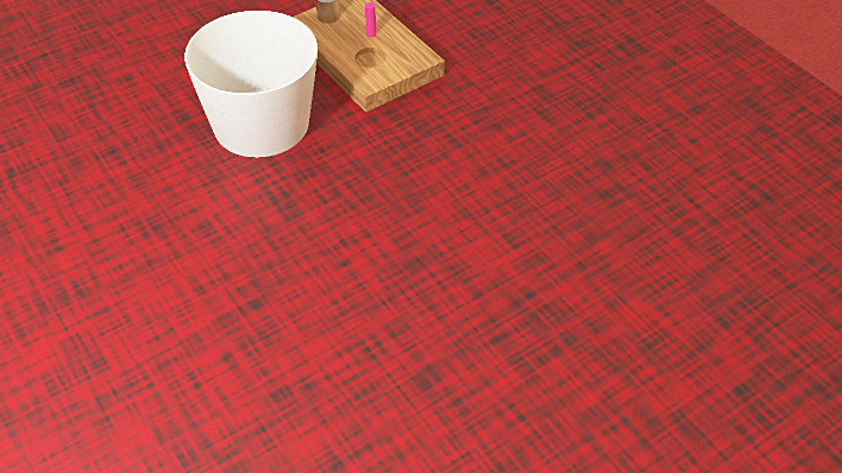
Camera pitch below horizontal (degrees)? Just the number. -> 49
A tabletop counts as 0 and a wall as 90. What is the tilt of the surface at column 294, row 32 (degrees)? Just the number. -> 82
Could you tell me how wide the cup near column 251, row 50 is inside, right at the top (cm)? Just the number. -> 8.1
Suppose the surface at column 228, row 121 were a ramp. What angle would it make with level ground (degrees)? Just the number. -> 81
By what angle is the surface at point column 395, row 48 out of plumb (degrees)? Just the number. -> 90
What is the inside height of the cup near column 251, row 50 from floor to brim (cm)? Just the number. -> 6.0
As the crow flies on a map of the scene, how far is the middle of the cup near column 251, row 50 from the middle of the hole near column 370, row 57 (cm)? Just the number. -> 8.9
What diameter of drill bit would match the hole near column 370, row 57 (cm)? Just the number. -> 2.2
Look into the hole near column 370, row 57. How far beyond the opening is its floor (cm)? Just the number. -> 0.4
